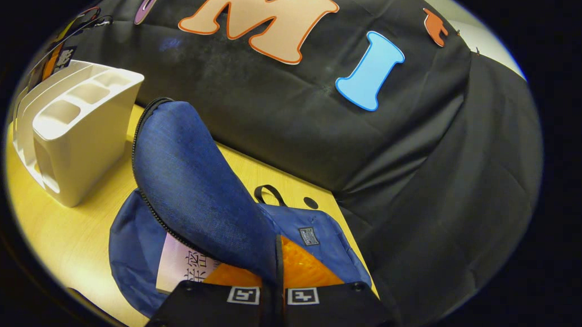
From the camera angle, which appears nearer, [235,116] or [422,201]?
[235,116]

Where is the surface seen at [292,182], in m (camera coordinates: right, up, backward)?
(0.007, -0.071, -0.601)

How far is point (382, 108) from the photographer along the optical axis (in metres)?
0.531

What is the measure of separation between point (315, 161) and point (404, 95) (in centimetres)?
43.1

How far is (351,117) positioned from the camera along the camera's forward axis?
0.537 metres

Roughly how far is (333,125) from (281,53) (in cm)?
29.3

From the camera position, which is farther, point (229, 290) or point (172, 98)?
point (172, 98)

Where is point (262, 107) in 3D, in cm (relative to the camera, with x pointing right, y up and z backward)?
(-8.1, 18.5, -49.3)

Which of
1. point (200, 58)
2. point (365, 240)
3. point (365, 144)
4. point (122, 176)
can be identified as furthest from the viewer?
point (365, 240)

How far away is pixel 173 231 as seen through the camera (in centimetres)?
7.1

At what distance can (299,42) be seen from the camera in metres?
0.394

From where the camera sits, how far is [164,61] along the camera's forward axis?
36.5 cm

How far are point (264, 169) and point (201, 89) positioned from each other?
34.3 centimetres

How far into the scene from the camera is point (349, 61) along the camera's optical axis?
439 millimetres

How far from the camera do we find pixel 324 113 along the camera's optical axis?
521 millimetres

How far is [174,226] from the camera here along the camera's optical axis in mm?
72

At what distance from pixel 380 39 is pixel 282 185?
2.091ft
